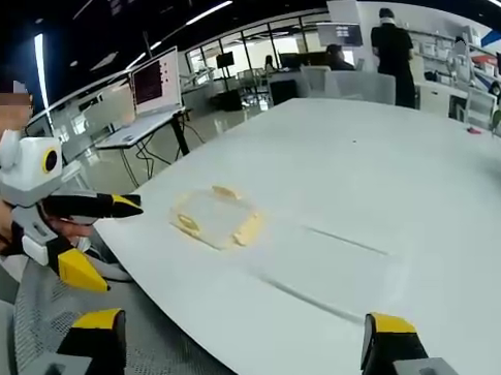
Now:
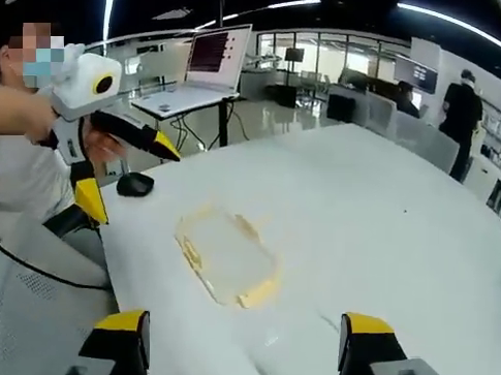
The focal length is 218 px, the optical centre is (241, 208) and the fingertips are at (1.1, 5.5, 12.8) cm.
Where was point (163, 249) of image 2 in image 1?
[163, 235]
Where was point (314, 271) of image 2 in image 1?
[289, 202]
